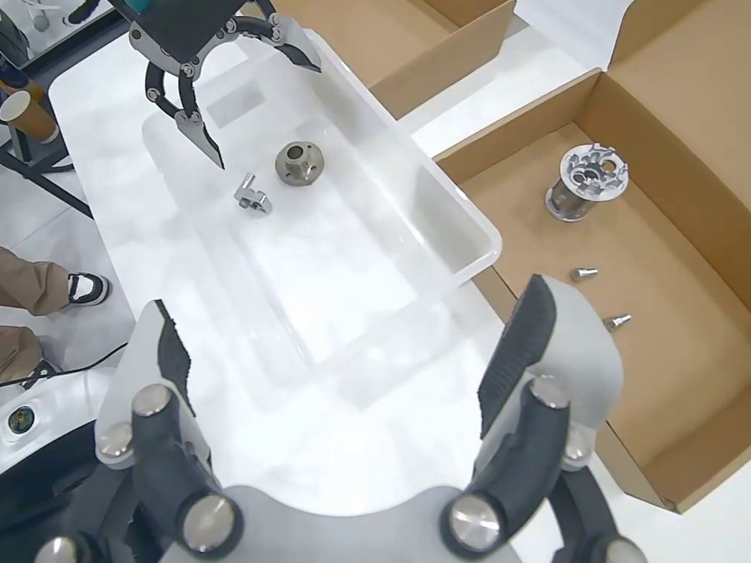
Prompt: Does the hub fit in 2 cm of space side to side? Yes or no?
Response: No

Prompt: If I'm looking through this camera, how far away is the cup, in cm? A rough figure will do. Answer in a sentence.
Response: The depth is 70 cm.

